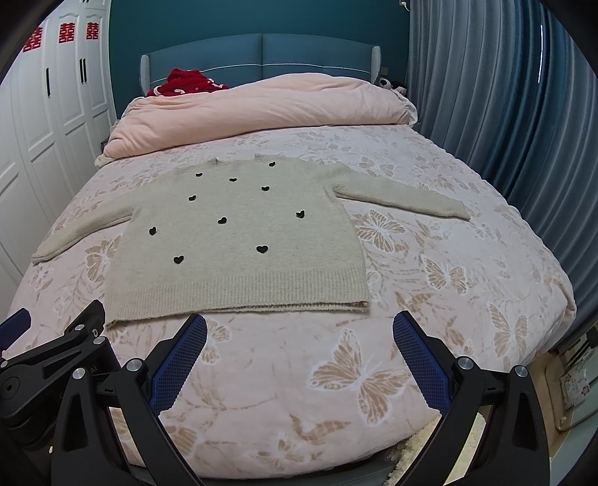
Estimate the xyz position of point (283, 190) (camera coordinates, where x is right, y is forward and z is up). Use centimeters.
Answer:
(-4.1, 54.3, 14.7)

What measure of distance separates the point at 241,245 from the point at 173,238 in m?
0.148

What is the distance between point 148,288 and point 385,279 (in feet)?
1.321

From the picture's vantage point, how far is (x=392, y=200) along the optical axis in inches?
21.60

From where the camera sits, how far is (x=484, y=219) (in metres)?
0.545

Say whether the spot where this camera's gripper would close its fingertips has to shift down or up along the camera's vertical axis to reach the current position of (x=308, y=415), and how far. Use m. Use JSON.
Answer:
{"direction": "down", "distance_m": 0.156}

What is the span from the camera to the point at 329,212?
478 millimetres

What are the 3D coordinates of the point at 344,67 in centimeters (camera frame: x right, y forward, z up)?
(35.7, 140.3, 148.2)

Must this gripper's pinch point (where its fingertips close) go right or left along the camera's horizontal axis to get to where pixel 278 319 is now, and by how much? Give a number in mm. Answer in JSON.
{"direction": "left", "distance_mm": 32}

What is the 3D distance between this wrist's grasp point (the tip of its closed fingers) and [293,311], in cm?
20.6

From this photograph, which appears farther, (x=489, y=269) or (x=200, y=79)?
(x=200, y=79)

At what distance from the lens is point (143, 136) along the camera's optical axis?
75.5 centimetres

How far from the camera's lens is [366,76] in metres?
1.475

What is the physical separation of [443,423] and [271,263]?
35.0 centimetres

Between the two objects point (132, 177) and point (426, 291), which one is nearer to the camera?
point (426, 291)

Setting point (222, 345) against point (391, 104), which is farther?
point (391, 104)

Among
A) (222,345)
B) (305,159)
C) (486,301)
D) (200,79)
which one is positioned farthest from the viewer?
(200,79)

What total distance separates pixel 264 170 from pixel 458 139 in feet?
5.072

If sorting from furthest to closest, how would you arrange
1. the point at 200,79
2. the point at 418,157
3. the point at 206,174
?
the point at 200,79 → the point at 418,157 → the point at 206,174

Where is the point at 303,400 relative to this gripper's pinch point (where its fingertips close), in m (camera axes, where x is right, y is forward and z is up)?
(0.003, 0.108, -0.141)

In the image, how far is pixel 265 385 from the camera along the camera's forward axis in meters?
0.248

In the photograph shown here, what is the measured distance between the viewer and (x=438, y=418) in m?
0.207

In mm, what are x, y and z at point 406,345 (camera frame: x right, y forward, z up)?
(50, 96, -44)

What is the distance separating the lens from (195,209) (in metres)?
0.483

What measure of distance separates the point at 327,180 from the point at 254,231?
0.272 m

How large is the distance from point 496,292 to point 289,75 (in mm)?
1486

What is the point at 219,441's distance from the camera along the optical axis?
191 mm
